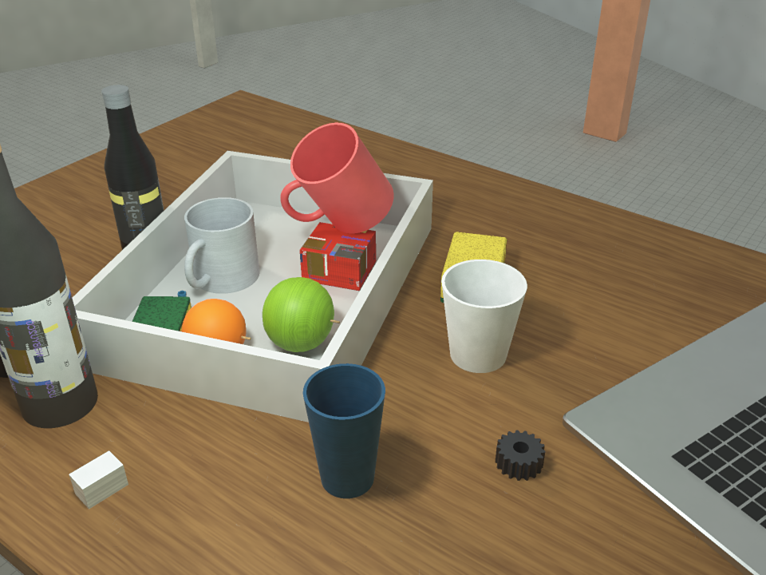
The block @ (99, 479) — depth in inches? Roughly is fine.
~29 inches

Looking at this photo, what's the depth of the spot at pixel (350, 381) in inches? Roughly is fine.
~29 inches

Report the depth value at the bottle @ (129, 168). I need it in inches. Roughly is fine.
~38 inches

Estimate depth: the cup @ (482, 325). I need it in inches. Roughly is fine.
~33 inches

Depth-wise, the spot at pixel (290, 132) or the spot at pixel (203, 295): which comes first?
the spot at pixel (203, 295)

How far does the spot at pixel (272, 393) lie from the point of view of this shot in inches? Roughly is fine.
~32 inches

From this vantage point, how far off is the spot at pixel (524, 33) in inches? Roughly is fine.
~161 inches

